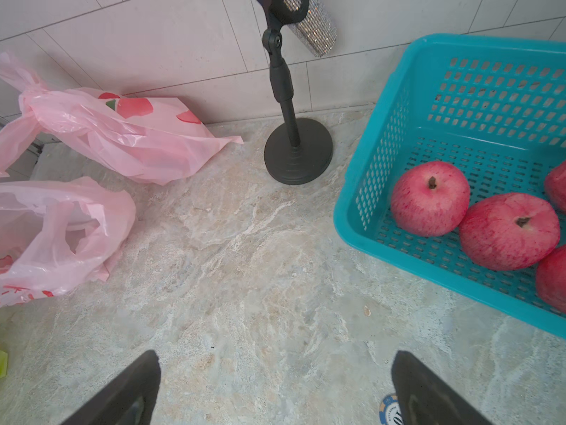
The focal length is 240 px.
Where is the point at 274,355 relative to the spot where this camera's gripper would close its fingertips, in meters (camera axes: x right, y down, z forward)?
(-0.009, 0.122, 0.214)

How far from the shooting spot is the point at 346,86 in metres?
0.40

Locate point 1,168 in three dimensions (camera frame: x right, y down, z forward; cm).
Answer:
(-36.5, -5.3, 30.0)

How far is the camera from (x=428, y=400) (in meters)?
0.07

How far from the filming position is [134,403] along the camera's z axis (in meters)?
0.07

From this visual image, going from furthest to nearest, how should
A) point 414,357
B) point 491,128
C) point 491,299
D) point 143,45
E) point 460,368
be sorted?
point 143,45, point 491,128, point 460,368, point 491,299, point 414,357

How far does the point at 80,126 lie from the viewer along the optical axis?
338 millimetres

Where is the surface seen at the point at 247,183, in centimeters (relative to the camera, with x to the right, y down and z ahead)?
(-6.3, -4.6, 41.6)

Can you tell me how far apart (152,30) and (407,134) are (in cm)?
39.9

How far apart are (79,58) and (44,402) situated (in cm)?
52.2

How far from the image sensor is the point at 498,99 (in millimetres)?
302

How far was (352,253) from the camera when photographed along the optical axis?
13.01 inches

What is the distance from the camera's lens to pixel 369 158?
0.26 meters

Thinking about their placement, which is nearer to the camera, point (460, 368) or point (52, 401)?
point (460, 368)

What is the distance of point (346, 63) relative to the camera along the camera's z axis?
37.3 cm

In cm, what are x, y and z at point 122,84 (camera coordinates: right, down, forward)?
(-28.9, -21.4, 42.8)

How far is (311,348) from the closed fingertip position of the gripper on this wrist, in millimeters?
237

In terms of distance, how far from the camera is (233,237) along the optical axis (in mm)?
386

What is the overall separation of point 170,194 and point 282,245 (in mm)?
247

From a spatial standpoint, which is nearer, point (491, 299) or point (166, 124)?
point (491, 299)

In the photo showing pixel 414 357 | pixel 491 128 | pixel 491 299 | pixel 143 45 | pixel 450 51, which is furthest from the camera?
pixel 143 45

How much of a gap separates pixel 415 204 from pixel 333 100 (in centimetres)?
24.4

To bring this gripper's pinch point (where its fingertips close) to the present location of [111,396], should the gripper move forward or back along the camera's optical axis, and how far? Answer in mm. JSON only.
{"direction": "back", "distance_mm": 27}

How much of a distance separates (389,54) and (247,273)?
362 millimetres

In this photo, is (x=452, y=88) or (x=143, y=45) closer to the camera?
(x=452, y=88)

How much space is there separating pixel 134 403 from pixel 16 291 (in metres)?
0.45

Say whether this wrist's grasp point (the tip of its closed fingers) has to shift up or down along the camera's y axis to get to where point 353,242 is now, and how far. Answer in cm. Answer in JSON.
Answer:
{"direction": "up", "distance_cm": 2.6}
